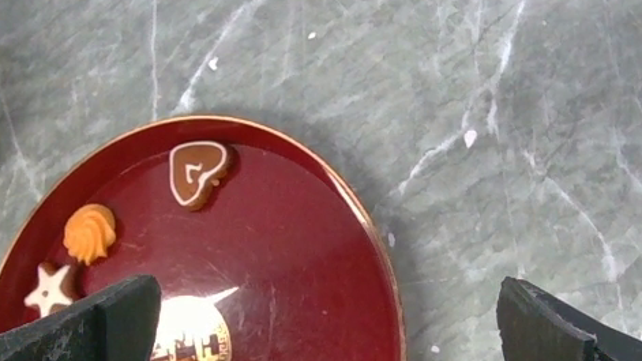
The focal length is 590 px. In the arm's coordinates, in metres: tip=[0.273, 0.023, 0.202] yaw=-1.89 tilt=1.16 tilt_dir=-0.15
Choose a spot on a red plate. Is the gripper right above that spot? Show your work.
Red plate: at (273, 259)
Spot straight below the gripper: (465, 336)
Gap right in the image ≈ -0.116 m
Gap up in the image ≈ 0.048 m
Image right, in the arm's axes = (cos(yaw), sin(yaw)) = (cos(-1.89), sin(-1.89)) = (-0.314, -0.949)
Image up, in the arm's axes = (-sin(yaw), cos(yaw)) = (0.949, -0.314)
Move = gap right × image right + gap up × image up = -0.116 × (-0.314, -0.949) + 0.048 × (0.949, -0.314) = (0.082, 0.095) m
Goal = tip + move = (0.273, 0.023) + (0.082, 0.095) = (0.355, 0.118) m
Length of the move = √(0.082² + 0.095²) = 0.125 m
Lined up (within 0.02 m)? 0.125 ≥ 0.02, so no
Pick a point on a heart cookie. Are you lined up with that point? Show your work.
Heart cookie: at (201, 158)
Spot straight below the gripper: (465, 336)
Gap right in the image ≈ -0.166 m
Gap up in the image ≈ 0.117 m
Image right, in the arm's axes = (cos(yaw), sin(yaw)) = (cos(-1.89), sin(-1.89)) = (-0.314, -0.949)
Image up, in the arm's axes = (-sin(yaw), cos(yaw)) = (0.949, -0.314)
Move = gap right × image right + gap up × image up = -0.166 × (-0.314, -0.949) + 0.117 × (0.949, -0.314) = (0.163, 0.121) m
Goal = tip + move = (0.273, 0.023) + (0.163, 0.121) = (0.436, 0.144) m
Length of the move = √(0.163² + 0.121²) = 0.203 m
Lined up (within 0.02 m)? 0.203 ≥ 0.02, so no
